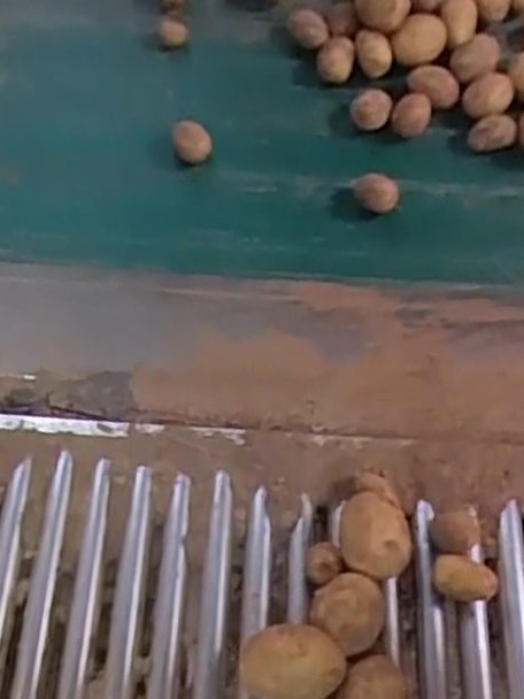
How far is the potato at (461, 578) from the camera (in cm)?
51.4
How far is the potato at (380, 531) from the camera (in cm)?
51.0
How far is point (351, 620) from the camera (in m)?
0.473
